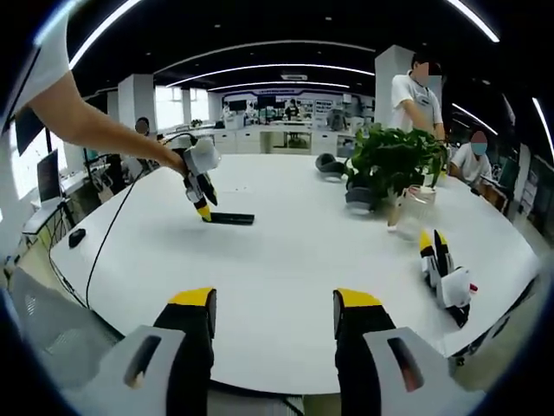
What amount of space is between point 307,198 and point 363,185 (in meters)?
0.188

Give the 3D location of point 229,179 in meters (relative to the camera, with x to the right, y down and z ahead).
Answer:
(-0.195, -0.126, 0.760)

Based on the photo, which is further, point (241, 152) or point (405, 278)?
point (241, 152)

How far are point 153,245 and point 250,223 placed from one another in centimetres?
26.8

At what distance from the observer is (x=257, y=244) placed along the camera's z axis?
403 millimetres

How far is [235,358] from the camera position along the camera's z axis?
0.186 meters

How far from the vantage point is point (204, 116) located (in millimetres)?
5012

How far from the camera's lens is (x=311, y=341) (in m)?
0.211

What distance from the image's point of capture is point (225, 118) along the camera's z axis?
262.0 cm

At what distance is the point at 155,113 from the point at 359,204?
16.392 feet

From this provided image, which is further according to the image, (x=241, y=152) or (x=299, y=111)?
(x=299, y=111)

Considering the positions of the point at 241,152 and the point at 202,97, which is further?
the point at 202,97

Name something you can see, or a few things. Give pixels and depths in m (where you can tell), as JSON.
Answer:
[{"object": "cable", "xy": [109, 230]}, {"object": "clear cup", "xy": [407, 213]}, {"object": "remote", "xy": [229, 219], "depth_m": 0.482}, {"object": "potted plant", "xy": [393, 160], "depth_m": 0.444}]

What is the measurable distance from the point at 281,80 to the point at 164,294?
581.6 cm

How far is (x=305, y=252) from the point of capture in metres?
0.378

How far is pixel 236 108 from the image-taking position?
448.8 centimetres

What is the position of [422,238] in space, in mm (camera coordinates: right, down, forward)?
(321, 64, 300)

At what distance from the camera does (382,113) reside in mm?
2230
